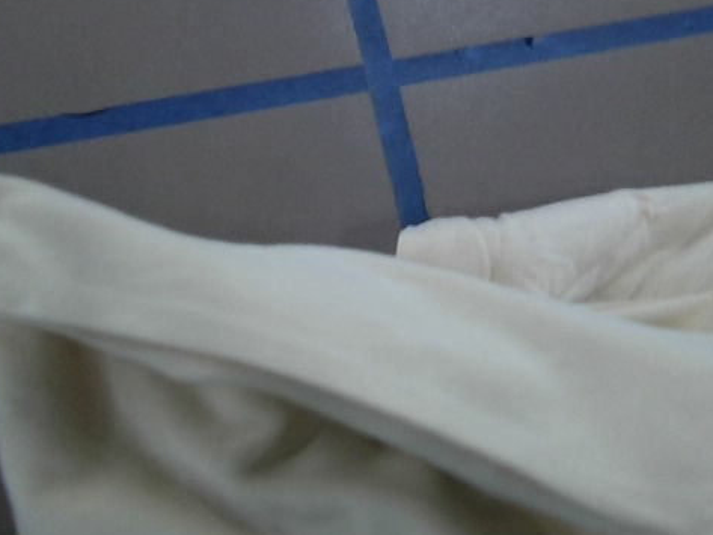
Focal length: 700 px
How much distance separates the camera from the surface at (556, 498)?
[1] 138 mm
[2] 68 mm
1
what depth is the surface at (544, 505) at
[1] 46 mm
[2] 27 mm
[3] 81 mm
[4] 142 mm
4
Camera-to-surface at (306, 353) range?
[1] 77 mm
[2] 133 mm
2
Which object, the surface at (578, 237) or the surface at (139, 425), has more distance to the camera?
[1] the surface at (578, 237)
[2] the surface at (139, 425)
1
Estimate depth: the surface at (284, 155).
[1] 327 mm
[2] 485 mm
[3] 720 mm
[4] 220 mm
4
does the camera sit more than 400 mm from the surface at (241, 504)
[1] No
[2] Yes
1
